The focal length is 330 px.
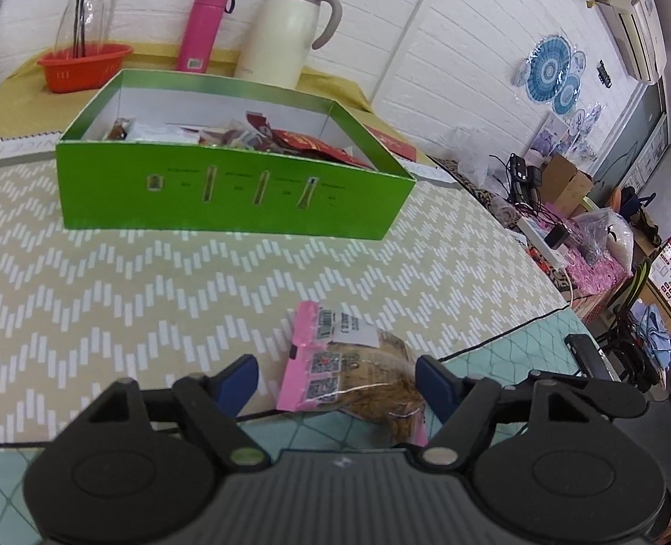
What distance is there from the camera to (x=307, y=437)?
0.152 metres

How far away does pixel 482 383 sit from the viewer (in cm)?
9.3

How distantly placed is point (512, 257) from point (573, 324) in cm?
13.3

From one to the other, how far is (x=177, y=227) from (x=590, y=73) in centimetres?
174.1

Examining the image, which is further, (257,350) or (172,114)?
(172,114)

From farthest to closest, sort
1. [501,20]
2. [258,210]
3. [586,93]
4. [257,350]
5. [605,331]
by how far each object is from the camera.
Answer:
1. [605,331]
2. [586,93]
3. [501,20]
4. [258,210]
5. [257,350]

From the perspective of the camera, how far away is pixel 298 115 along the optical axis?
39.0cm

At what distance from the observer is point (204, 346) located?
0.168 meters

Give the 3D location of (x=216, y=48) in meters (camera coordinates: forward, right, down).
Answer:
(0.529, -0.248, -0.461)

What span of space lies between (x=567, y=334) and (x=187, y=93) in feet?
1.794

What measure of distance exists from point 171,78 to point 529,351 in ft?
1.578

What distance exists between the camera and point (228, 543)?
35mm

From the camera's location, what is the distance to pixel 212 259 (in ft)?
0.703

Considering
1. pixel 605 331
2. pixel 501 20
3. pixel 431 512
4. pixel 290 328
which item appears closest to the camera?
pixel 431 512

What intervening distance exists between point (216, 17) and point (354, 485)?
2.196ft

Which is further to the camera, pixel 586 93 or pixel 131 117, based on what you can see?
pixel 586 93

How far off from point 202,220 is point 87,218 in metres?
0.089

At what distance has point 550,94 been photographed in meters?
0.992

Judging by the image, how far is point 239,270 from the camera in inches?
8.54

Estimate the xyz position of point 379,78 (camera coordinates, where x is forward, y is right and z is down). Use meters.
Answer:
(0.744, 0.111, -0.505)

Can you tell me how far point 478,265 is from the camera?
1.146ft

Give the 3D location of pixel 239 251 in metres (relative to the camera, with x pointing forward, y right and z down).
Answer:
(0.230, -0.070, -0.015)
